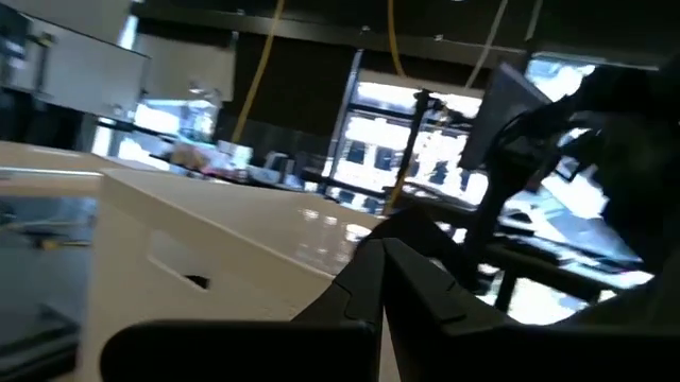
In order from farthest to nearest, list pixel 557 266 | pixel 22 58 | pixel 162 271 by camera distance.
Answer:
pixel 22 58, pixel 557 266, pixel 162 271

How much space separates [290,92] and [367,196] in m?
1.39

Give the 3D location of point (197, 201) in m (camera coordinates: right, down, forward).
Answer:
(-0.179, 0.008, 0.420)

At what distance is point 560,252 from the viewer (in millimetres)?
1029

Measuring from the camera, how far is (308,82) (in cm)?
362.0

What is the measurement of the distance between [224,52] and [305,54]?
37.67 inches

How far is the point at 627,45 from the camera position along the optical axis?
2.88 meters

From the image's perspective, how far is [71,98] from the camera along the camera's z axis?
9.962 ft

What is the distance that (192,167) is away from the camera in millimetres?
2328

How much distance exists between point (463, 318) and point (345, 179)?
3445 mm

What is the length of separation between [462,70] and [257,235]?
3314 millimetres

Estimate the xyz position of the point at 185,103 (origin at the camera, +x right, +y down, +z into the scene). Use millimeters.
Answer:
(-1799, -1041, 3892)

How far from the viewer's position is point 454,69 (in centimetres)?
331.4

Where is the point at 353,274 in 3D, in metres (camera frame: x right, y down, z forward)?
(0.002, 0.018, 0.078)

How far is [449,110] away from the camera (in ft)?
4.80

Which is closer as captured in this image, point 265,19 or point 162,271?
point 162,271

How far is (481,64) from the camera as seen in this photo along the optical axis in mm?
3235

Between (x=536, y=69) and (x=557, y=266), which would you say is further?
(x=536, y=69)

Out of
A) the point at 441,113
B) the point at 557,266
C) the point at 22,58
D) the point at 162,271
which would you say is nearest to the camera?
the point at 162,271

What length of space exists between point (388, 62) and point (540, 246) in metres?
2.87

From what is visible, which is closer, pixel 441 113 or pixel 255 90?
pixel 441 113

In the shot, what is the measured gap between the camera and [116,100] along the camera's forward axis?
3487 millimetres

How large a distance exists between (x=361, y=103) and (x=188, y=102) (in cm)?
198.7
